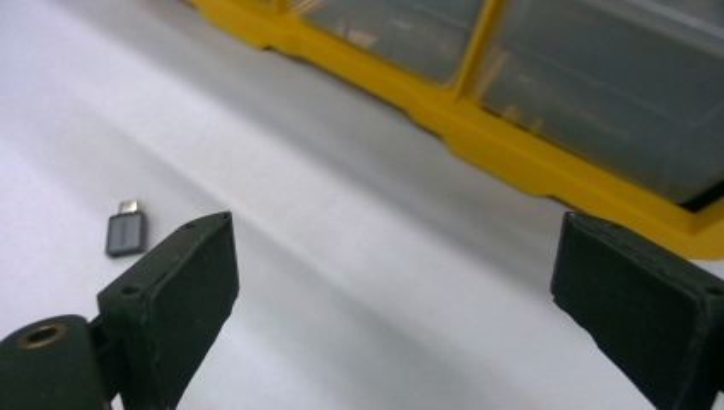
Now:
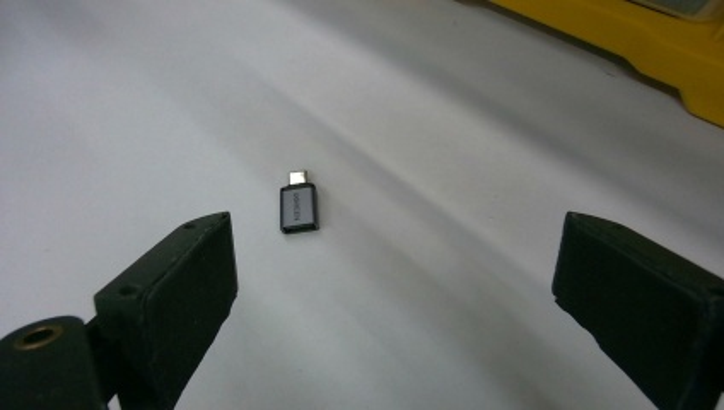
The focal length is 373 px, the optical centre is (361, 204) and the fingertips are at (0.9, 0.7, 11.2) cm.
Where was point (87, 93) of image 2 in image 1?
out of view
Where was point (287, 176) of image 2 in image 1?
[118, 206]
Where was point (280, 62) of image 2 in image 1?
[122, 102]
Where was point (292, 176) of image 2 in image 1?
[123, 206]
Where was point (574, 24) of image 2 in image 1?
[367, 83]
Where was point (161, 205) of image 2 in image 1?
out of view
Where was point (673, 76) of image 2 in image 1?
[436, 126]
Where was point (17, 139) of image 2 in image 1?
out of view
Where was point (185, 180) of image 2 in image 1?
[4, 212]
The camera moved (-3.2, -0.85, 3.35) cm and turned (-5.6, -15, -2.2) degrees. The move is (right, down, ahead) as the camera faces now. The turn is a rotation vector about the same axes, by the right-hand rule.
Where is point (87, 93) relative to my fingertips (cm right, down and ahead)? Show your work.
Same point in image 1: out of view, so can't triangulate
Depth by eye: about 19.6 cm
Right of the camera: about -14.6 cm
Down from the camera: about -5.9 cm
From the fingertips = (right, down, depth) - fingertips = (-14.6, -5.9, 19.6) - (0.9, 0.7, 11.2) = (-15.5, -6.6, 8.4) cm
Would the fingertips close on that exact spot? no
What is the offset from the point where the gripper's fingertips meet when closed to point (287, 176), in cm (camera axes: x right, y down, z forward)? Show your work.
Same point in image 1: (118, 206)
Lens distortion: small
Without the rotation = (118, 206) rotated by (5.6, 15, 2.2) degrees = (239, 165)
Parallax in x = 239 - 287 = -48 px
Pixels from centre = 239 - 361 = -122 px
Depth = (focal length * move right - pixels from centre * move ahead) / parallax = (373 * (-3.2) - (-122) * 3.35) / (-48) = (-1193.6 - (-408.7)) / (-48) = -784.9 / (-48) = 16.4 cm
Right of the camera = (x - centre x) * depth / focal length = (287 - 361) * 16.4 / 373 = -3.3 cm
Down from the camera = (y - centre y) * depth / focal length = (176 - 204) * 16.4 / 373 = -1.2 cm
From the fingertips = (right, down, depth) - fingertips = (-3.3, -1.2, 16.4) - (0.9, 0.7, 11.2) = (-4.2, -1.9, 5.2) cm
Would the fingertips close on that exact spot? no
